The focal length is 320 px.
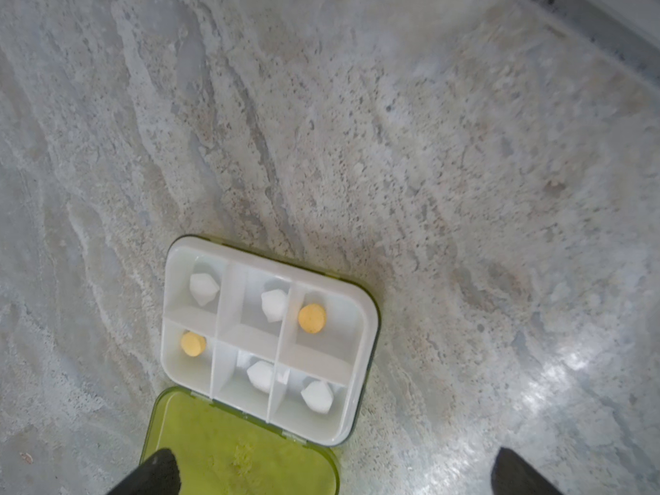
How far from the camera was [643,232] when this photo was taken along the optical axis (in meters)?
0.112

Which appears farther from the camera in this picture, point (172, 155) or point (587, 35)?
point (172, 155)

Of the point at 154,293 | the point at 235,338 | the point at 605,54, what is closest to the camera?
the point at 605,54

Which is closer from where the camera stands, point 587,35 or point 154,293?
point 587,35

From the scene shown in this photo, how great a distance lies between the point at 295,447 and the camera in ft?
0.499

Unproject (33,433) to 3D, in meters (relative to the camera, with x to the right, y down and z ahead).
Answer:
(-0.200, 0.117, 0.207)

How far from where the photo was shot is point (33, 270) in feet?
0.628

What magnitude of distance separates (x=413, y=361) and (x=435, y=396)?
0.66 inches

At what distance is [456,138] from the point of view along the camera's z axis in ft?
0.416

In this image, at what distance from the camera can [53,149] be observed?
0.178 metres

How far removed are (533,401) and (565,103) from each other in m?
0.102

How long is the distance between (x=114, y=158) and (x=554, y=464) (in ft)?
0.780

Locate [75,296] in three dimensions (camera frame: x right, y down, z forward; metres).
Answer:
(-0.147, 0.027, 0.184)

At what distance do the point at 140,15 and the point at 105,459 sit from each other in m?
0.230

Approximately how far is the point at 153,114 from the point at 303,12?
8.1cm

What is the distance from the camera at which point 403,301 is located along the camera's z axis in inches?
5.31

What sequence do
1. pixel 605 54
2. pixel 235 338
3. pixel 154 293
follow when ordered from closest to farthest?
pixel 605 54
pixel 235 338
pixel 154 293

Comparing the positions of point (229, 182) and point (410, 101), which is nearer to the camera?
point (410, 101)

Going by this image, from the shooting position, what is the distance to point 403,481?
0.458 feet

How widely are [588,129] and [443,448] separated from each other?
0.415 ft

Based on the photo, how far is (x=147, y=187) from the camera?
0.164 metres

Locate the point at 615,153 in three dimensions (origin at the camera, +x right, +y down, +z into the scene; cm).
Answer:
(9.7, -2.9, 11.3)

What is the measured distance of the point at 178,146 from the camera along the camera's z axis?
158mm
